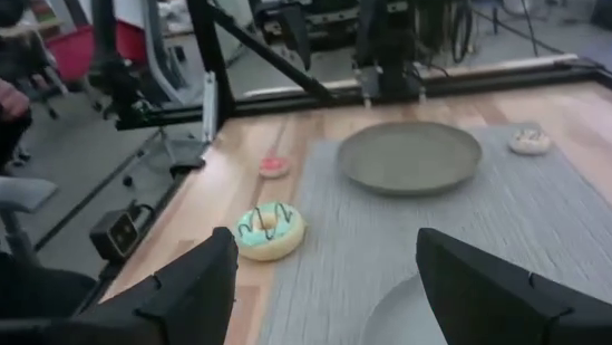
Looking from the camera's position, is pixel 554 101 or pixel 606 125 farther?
pixel 554 101

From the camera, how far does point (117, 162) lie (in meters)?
2.656

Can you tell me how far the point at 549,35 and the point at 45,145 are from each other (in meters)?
5.058

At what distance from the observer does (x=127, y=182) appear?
2.375 metres

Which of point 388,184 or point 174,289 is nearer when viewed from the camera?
point 174,289

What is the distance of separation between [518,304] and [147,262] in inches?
17.02

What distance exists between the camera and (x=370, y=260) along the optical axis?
378mm

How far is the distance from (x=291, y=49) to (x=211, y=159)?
0.270m

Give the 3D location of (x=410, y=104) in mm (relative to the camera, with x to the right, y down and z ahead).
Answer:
(205, -133, 720)

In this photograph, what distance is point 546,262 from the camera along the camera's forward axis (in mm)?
346

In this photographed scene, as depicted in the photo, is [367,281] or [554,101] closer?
[367,281]

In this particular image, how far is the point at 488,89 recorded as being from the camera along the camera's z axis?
2.357ft

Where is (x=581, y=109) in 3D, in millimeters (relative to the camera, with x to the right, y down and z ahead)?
(445, -101, 598)

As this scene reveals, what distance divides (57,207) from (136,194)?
525 millimetres

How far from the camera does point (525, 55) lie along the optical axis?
3226mm

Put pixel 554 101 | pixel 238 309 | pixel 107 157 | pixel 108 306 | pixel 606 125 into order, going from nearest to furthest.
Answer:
pixel 108 306 → pixel 238 309 → pixel 606 125 → pixel 554 101 → pixel 107 157

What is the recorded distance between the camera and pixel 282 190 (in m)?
0.519

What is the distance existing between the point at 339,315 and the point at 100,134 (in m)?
3.499

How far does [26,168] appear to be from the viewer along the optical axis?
2.821 metres

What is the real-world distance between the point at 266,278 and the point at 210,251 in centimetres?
30.3

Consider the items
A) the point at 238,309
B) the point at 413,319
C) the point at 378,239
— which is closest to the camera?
the point at 413,319

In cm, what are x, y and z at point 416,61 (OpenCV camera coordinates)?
(24.2, -24.3, 80.9)

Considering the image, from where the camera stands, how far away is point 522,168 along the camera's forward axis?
0.484 m
